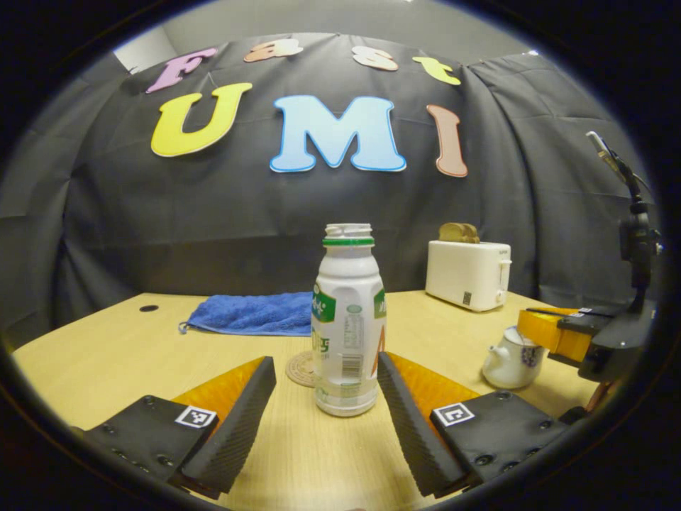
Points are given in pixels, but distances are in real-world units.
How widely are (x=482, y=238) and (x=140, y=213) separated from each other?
1.181 m

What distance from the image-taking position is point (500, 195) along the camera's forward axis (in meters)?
0.728

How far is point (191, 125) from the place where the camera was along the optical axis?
19.15 inches

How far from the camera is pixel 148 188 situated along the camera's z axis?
49.4 centimetres

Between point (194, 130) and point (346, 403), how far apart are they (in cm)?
80.8

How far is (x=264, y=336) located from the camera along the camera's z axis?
379mm

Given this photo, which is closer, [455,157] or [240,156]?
[240,156]

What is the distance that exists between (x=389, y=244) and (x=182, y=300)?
2.118 ft

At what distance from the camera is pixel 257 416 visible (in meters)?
0.086

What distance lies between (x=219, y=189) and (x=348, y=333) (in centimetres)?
58.1

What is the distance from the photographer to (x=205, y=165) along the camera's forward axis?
524 mm

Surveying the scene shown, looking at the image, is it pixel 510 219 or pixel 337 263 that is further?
pixel 510 219

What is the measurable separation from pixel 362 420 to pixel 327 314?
0.472ft

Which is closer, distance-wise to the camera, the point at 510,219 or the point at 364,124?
the point at 364,124

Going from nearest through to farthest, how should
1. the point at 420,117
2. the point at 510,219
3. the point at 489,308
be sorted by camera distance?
the point at 489,308, the point at 420,117, the point at 510,219

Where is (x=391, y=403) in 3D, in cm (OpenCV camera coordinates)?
(2.9, 9.0, 9.7)

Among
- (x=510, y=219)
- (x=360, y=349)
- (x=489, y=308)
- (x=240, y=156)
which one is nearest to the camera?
(x=360, y=349)

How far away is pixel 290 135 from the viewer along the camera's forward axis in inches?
21.85

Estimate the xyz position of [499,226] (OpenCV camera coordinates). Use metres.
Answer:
(0.640, -0.136, 0.750)

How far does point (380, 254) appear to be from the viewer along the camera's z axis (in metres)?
0.662

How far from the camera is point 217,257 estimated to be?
22.79 inches

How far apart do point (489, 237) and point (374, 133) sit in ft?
1.945

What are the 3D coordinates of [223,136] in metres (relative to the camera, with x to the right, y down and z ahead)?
(-0.331, -0.396, 0.519)
